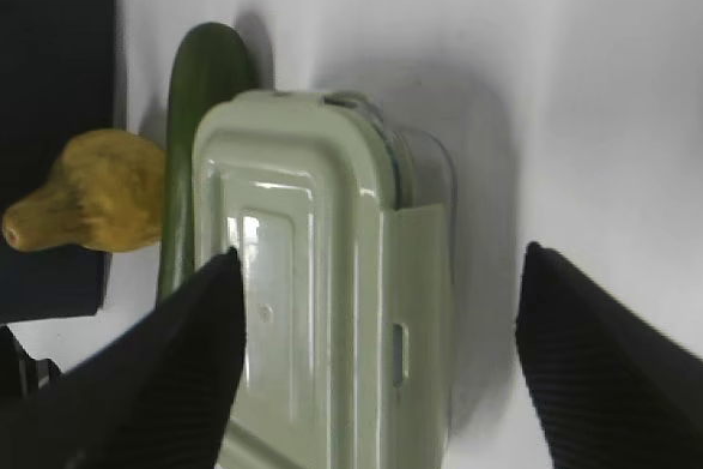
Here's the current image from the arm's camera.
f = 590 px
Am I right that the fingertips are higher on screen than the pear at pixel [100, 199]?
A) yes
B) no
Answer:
B
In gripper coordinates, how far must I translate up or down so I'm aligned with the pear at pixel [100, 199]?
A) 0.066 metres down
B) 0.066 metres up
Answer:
A
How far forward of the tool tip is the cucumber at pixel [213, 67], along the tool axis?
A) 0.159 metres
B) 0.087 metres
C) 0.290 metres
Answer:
A
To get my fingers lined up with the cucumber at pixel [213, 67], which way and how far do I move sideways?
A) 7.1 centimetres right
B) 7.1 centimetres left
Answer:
B
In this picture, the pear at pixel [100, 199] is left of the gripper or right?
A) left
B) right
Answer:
A
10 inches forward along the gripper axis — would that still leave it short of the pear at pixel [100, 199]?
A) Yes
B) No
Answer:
B
